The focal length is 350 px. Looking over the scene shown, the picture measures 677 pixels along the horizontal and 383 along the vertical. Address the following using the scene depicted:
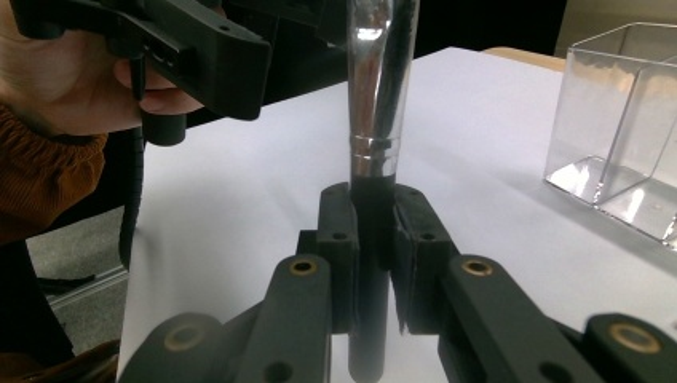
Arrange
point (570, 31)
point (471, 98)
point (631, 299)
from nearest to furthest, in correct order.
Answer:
point (631, 299) → point (471, 98) → point (570, 31)

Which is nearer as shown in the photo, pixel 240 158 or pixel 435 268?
pixel 435 268

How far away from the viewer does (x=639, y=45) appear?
0.22 meters

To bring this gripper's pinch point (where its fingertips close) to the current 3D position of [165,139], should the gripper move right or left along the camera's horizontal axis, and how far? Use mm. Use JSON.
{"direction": "left", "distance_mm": 124}

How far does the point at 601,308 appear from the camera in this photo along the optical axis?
0.586 feet

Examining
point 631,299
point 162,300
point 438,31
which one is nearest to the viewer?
point 631,299

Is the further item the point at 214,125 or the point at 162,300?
the point at 214,125

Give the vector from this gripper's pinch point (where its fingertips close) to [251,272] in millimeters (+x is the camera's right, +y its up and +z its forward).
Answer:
(-69, -51, 130)

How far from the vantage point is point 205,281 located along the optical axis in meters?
0.24

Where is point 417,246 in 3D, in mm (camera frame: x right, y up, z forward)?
(16, -11, 69)

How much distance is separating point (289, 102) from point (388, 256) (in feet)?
1.44

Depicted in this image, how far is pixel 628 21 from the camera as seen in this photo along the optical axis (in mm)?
1205

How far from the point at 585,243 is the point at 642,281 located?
3.4cm

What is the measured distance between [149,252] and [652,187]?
34.4 cm

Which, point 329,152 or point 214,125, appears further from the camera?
point 214,125

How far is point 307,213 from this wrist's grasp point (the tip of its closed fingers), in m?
0.18

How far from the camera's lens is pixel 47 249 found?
4.630ft

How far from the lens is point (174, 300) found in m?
0.23

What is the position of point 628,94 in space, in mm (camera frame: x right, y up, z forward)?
(158, 52, 188)

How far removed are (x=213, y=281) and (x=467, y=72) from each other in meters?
0.41

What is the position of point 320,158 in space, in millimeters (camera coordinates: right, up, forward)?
(-18, 32, 352)

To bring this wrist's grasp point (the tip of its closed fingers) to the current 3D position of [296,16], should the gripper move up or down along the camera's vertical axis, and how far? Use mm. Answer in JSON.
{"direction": "up", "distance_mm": 88}

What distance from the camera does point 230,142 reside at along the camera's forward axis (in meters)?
0.42

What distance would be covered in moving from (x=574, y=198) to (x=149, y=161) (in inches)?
17.08

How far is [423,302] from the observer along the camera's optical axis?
74 mm

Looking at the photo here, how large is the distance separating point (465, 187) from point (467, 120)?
0.12 meters

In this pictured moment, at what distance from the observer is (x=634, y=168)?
0.20m
